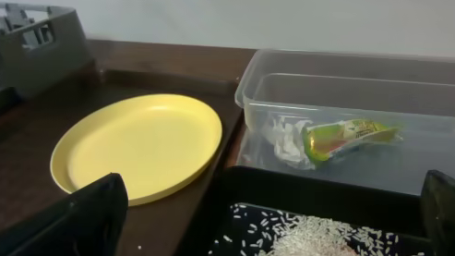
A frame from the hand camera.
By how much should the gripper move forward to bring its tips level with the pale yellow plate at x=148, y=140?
About 23.5 centimeters along the axis.
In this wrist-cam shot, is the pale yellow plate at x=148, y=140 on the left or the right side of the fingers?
Looks like left.
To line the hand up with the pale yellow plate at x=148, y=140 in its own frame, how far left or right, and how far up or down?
The gripper should go 14.8 centimeters to the left and 13.8 centimeters down.
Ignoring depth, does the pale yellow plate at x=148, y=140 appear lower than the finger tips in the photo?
No.
